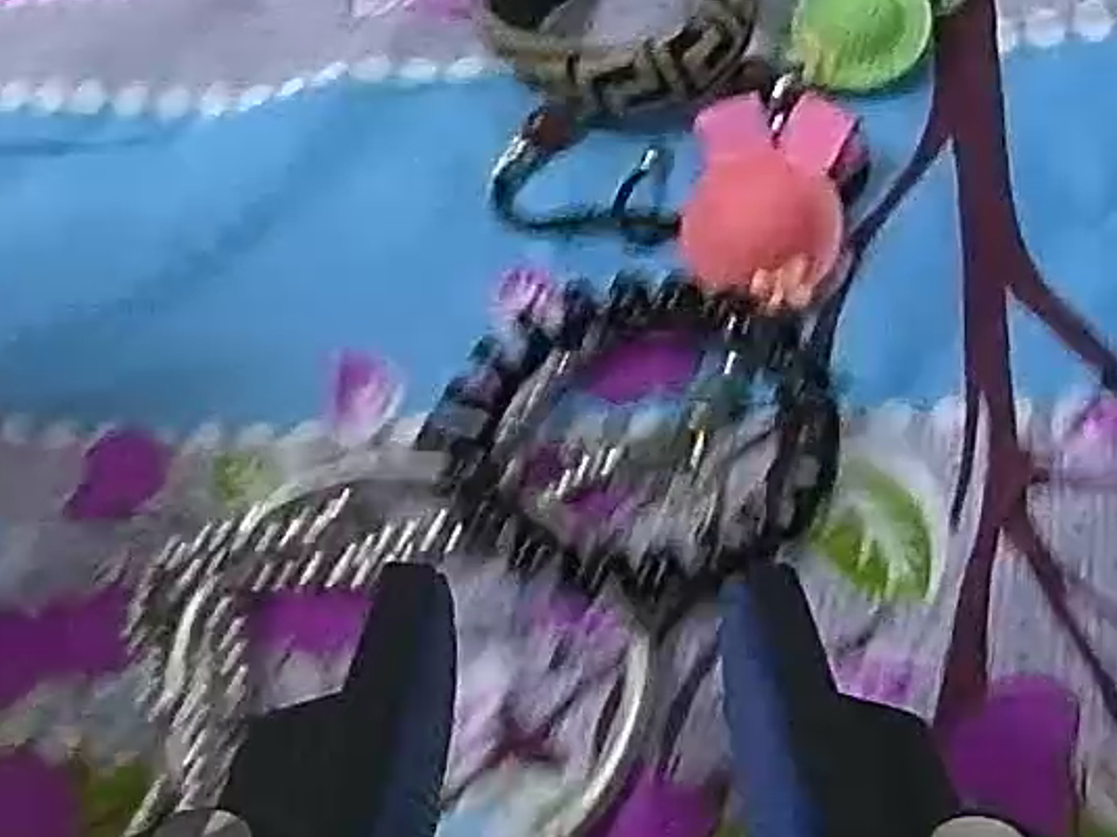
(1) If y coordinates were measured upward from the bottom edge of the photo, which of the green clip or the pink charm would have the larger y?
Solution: The green clip
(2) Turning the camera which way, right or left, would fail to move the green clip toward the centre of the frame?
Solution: Left
